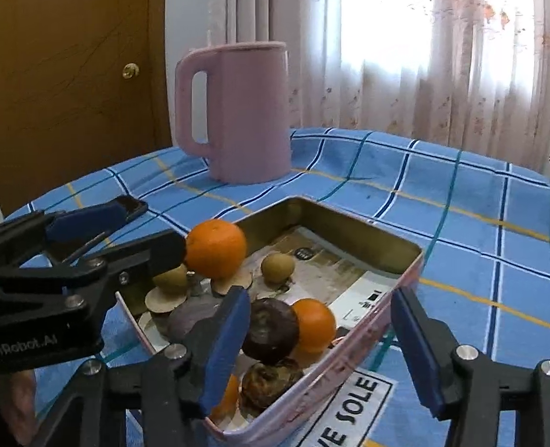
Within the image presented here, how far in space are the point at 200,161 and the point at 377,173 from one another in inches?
12.06

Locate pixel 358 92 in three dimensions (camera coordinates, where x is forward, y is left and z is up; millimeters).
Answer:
(1122, -331, 537)

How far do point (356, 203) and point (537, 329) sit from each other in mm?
272

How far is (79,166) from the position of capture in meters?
0.936

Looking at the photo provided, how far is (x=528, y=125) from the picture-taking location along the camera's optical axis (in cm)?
143.7

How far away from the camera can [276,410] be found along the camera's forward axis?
4.81 inches

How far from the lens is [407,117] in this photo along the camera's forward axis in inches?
47.80

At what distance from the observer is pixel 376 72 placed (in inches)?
43.86

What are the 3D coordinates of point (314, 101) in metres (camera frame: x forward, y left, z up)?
(1.070, -0.142, 0.458)

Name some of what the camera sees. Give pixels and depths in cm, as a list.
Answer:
- green-brown fruit (277, 267): 25.1 cm
- pink kettle (237, 111): 41.9 cm
- pink tin tray (367, 335): 17.4 cm

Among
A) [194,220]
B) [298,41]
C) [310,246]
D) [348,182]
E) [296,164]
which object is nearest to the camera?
[310,246]

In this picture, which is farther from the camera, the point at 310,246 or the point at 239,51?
the point at 239,51

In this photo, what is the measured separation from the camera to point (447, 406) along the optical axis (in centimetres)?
5.8

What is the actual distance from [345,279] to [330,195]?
0.176 meters

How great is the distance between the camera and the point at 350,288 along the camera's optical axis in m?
0.250

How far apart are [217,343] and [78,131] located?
111.8 cm

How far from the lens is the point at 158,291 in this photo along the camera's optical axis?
21.4 cm

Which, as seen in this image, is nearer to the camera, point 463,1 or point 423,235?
point 423,235
